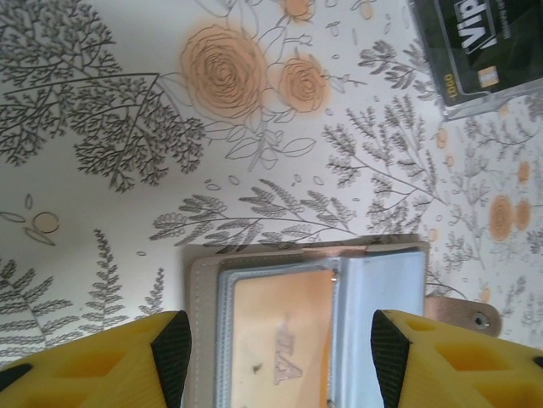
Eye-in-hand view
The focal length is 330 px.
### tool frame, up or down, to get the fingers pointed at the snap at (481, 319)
down

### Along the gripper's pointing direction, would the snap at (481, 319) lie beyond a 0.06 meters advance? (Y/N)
Y

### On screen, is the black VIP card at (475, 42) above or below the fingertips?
above

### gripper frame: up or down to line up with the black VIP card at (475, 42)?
up

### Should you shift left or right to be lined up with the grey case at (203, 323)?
left

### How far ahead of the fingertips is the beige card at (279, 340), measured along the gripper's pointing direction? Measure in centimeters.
4.0 centimeters

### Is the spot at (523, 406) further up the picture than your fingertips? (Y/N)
N

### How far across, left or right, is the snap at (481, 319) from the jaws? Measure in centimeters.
12.6 centimeters right

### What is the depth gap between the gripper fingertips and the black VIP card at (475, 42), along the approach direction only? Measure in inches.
6.0 inches

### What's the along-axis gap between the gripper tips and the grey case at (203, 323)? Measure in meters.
0.031 meters

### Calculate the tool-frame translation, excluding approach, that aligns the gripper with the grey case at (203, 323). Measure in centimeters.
3.1 centimeters left, 3.1 centimeters down

